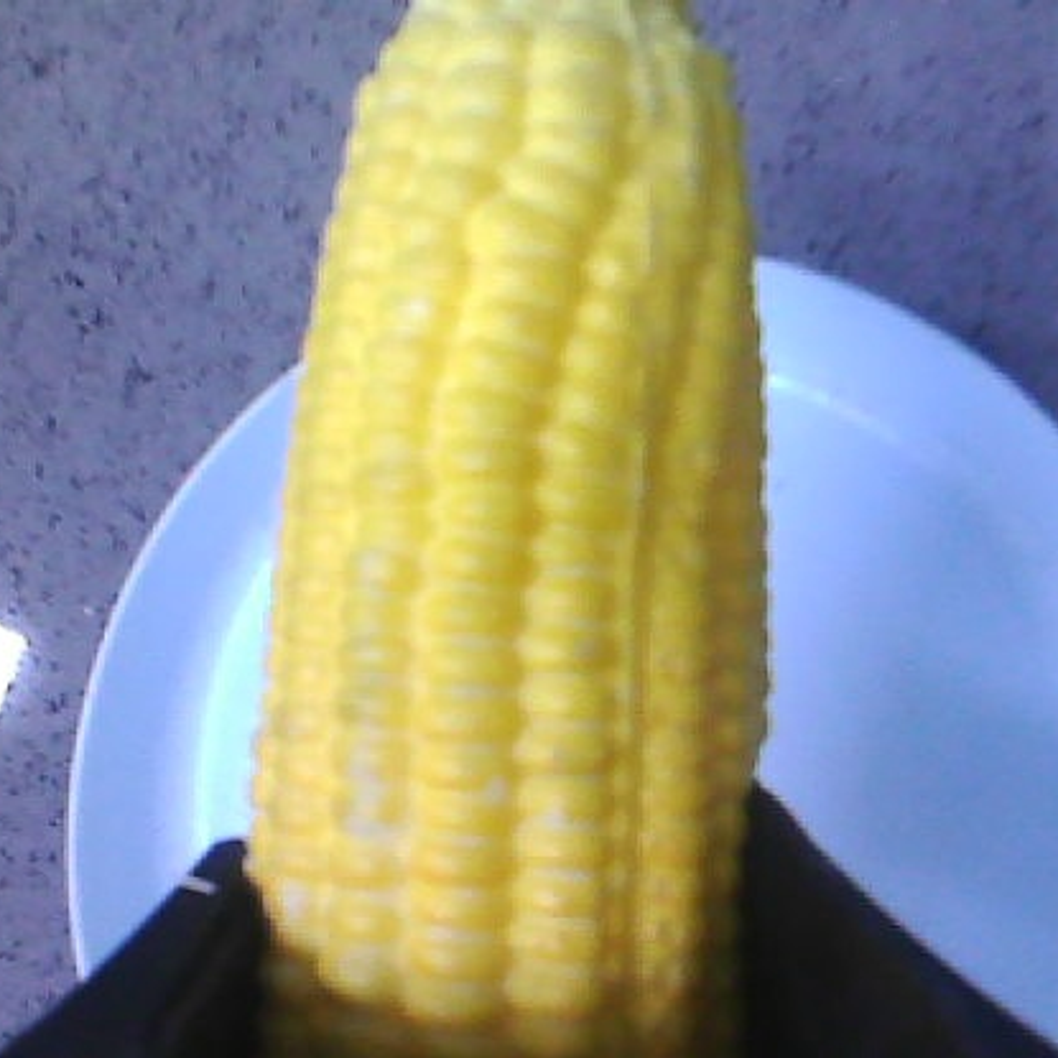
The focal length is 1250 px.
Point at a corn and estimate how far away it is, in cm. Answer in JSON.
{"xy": [511, 727], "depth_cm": 9.4}
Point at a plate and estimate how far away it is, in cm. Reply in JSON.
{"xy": [992, 740], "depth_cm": 19.1}
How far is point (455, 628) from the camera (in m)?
0.096
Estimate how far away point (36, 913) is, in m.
0.255
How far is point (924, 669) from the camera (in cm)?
19.8
